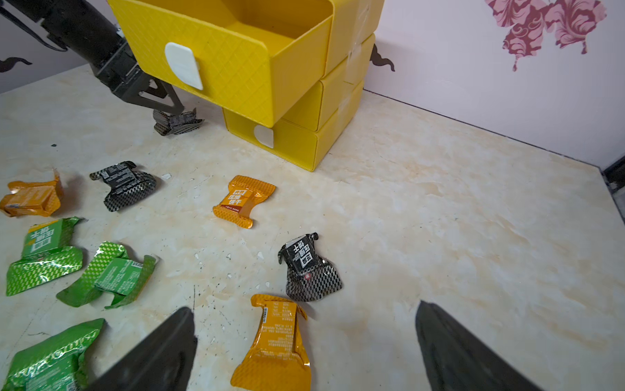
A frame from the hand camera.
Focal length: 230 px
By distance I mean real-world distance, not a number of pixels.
Tell me the distance between point (389, 96) and point (98, 348). A rough figure will do. 69cm
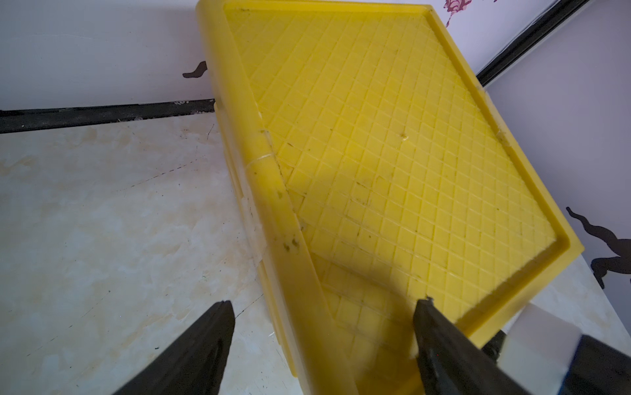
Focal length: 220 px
Tell me the distance between point (503, 307) and point (455, 119). A rough figure will do. 11cm
